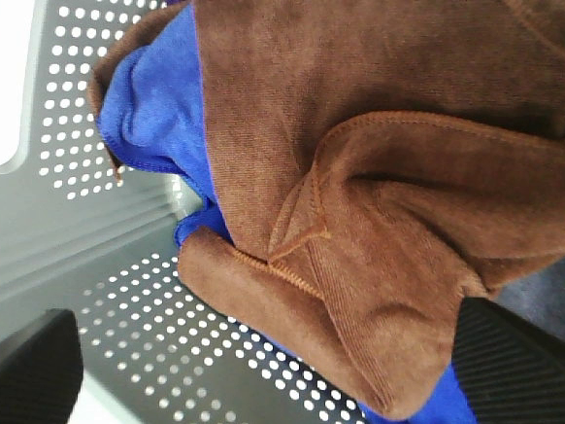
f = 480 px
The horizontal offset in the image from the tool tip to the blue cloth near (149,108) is 6.5cm to the left.
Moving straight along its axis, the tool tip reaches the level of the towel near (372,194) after 11.6cm.
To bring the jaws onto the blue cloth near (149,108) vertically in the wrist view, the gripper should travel 2.8cm up.
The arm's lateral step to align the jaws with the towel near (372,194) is 5.4cm to the right.
